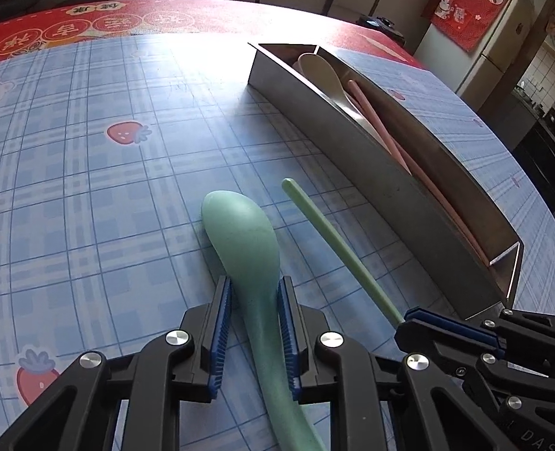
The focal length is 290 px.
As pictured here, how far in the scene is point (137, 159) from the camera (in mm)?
157

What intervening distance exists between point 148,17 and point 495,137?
67.6 cm

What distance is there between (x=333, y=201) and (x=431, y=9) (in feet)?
6.766

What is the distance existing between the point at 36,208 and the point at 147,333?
95 millimetres

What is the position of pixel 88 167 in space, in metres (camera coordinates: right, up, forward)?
(-0.112, 0.033, 0.142)

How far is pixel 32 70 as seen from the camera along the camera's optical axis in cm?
17.2

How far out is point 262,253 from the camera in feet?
0.416

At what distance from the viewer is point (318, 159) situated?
0.688 feet

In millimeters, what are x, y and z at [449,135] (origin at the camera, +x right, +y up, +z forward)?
(250, 124, 347)

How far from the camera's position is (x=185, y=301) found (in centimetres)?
12.3

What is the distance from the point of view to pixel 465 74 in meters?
1.314

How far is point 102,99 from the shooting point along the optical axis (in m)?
0.177

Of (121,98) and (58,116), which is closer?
(58,116)

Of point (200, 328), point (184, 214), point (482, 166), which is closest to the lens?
point (200, 328)

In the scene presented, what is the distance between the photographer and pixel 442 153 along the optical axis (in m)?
0.215

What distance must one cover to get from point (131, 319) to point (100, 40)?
0.306m

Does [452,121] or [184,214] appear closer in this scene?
[184,214]

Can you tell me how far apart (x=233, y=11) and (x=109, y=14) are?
0.207 metres

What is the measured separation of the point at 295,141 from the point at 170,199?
0.109 m

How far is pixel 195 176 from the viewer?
164 mm

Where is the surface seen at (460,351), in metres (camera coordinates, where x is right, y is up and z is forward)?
(0.085, -0.059, 0.104)

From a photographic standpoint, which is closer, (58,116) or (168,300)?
(168,300)

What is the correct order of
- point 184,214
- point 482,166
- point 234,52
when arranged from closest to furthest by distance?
1. point 184,214
2. point 234,52
3. point 482,166
